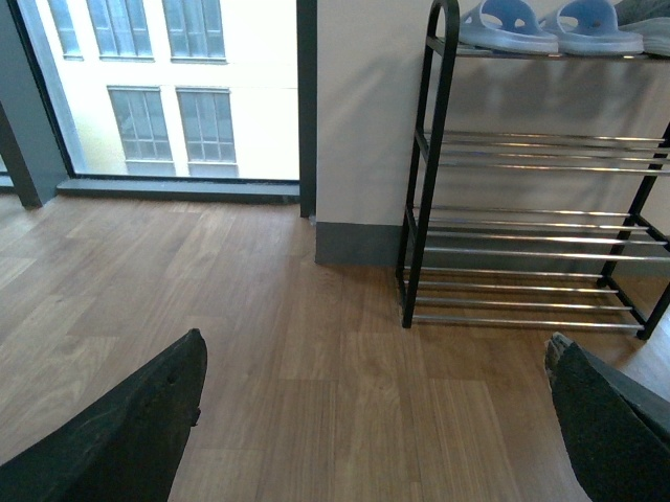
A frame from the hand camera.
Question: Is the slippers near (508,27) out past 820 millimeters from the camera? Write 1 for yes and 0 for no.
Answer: 0

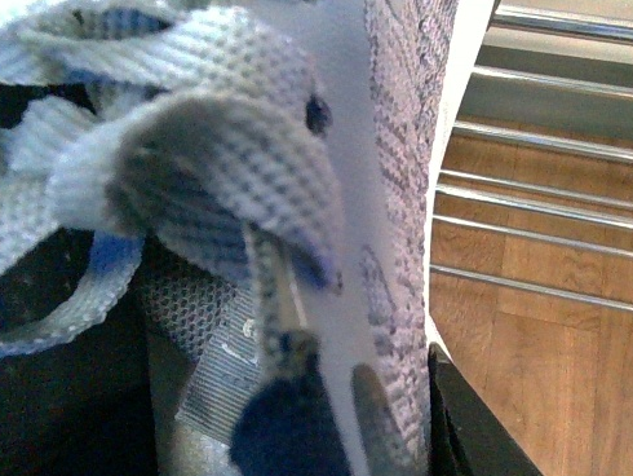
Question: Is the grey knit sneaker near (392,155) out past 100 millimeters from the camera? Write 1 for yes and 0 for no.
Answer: 0

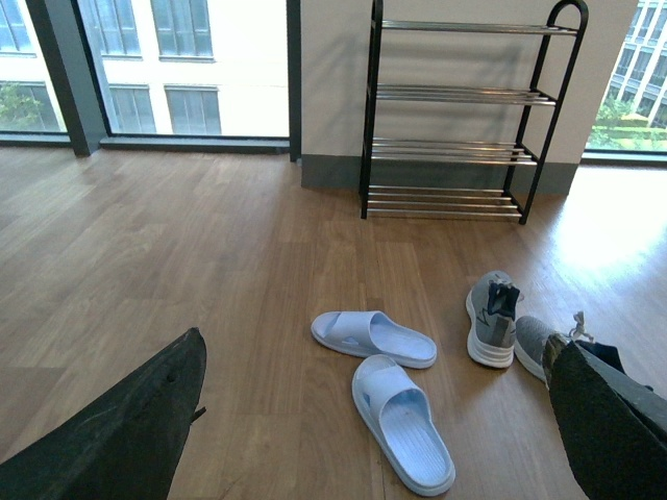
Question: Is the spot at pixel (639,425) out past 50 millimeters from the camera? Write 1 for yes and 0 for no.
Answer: 1

